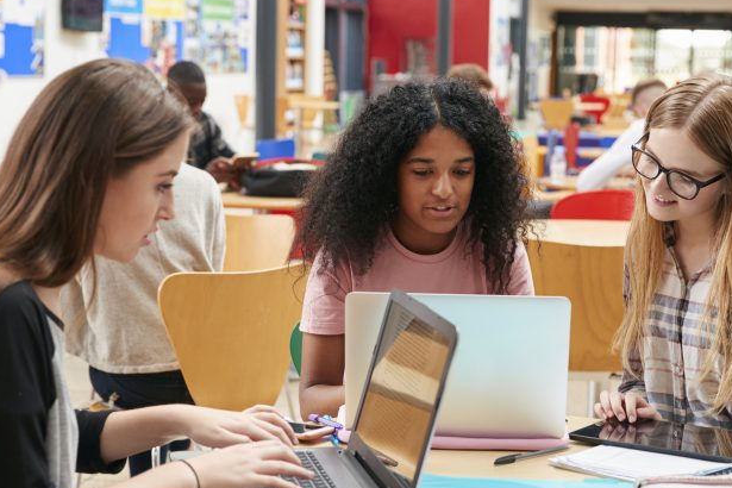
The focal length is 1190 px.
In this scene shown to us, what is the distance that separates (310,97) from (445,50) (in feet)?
10.1

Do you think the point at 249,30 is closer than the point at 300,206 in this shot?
No

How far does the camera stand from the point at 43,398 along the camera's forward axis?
1.34m

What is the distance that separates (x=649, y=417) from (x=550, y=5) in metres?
28.1

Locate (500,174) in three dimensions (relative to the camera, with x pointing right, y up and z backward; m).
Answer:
(0.27, 0.14, -2.34)

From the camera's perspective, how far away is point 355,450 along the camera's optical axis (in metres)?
1.68

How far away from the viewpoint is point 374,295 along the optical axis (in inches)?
68.7

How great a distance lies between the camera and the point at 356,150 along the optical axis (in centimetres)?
236

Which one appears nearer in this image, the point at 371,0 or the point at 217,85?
the point at 217,85

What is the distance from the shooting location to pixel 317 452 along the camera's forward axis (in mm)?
1709

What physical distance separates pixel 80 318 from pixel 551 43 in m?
28.5

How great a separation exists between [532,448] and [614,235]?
268cm

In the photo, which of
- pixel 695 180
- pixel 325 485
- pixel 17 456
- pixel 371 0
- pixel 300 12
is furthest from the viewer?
pixel 371 0

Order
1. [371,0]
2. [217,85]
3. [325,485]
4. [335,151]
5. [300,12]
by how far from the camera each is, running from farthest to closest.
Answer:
[371,0] > [300,12] > [217,85] > [335,151] > [325,485]

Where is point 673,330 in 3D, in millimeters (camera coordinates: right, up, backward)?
(551, -155, -2119)

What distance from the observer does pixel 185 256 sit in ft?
10.6

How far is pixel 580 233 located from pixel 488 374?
2.73m

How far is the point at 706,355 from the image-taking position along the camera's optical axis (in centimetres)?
204

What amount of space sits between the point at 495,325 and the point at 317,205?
0.83 m

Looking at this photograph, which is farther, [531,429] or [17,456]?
[531,429]

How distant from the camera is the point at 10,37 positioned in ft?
30.2

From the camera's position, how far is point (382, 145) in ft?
7.59

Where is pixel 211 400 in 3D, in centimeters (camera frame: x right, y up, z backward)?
(-39, -40, -301)
